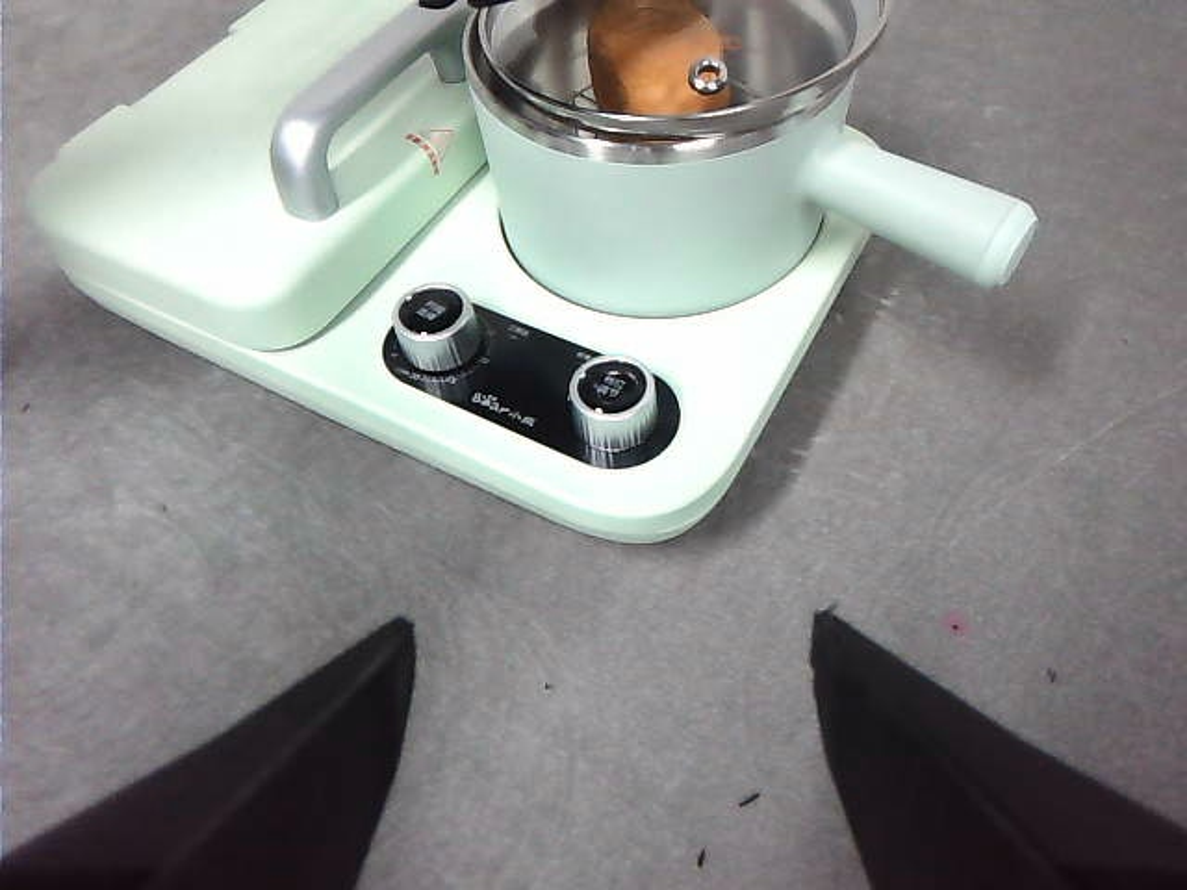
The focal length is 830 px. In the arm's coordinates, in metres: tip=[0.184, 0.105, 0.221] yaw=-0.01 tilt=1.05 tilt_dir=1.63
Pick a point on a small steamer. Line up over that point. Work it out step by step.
Small steamer: at (648, 206)
Where the gripper would land: below the picture
Offset right in the picture ≈ 0.005 m
Offset up in the picture ≈ 0.211 m
Picture right, in the arm's axes = (cos(yaw), sin(yaw)) = (cos(-0.01), sin(-0.01)) = (1.000, -0.010)
Picture up, in the arm's axes = (-sin(yaw), cos(yaw)) = (0.010, 1.000)
Move = offset right * picture right + offset up * picture up = 0.005 * (1.000, -0.010) + 0.211 * (0.010, 1.000) = (0.007, 0.211) m
New position = tip + move = (0.184, 0.105) + (0.007, 0.211) = (0.191, 0.316) m
Length of the move = sqrt(0.007^2 + 0.211^2) = 0.211 m
Already lined up (within 0.02 m)? 0.211 >= 0.02, so no
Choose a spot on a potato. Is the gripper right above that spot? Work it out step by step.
Potato: at (651, 52)
Where the gripper would land: below the picture
Offset right in the picture ≈ 0.010 m
Offset up in the picture ≈ 0.269 m
Picture right, in the arm's axes = (cos(yaw), sin(yaw)) = (cos(-0.01), sin(-0.01)) = (1.000, -0.010)
Picture up, in the arm's axes = (-sin(yaw), cos(yaw)) = (0.010, 1.000)
Move = offset right * picture right + offset up * picture up = 0.010 * (1.000, -0.010) + 0.269 * (0.010, 1.000) = (0.013, 0.269) m
New position = tip + move = (0.184, 0.105) + (0.013, 0.269) = (0.197, 0.374) m
Length of the move = sqrt(0.013^2 + 0.269^2) = 0.269 m
Lined up (within 0.02 m)? 0.269 >= 0.02, so no
